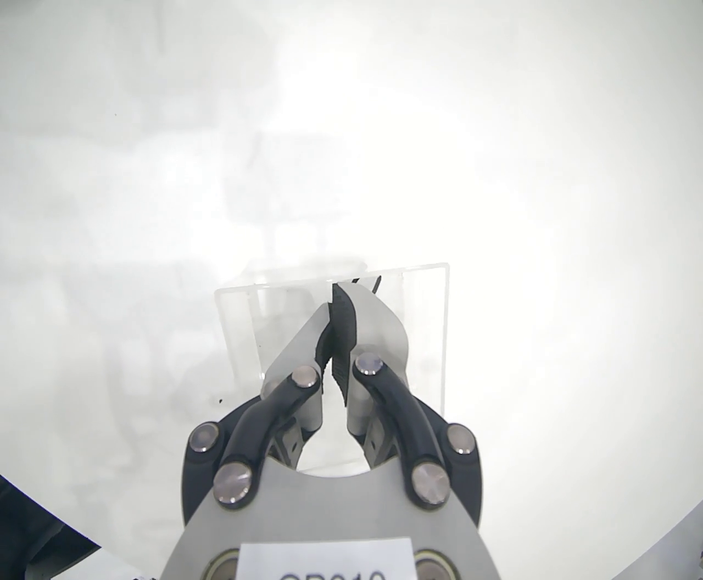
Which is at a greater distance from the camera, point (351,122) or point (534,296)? Point (534,296).
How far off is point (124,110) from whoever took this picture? About 11.4 cm.
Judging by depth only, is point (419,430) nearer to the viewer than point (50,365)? Yes.
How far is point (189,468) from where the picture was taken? About 6.4 cm.
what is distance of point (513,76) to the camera About 13.2 cm.
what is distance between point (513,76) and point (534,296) About 13.4 cm.
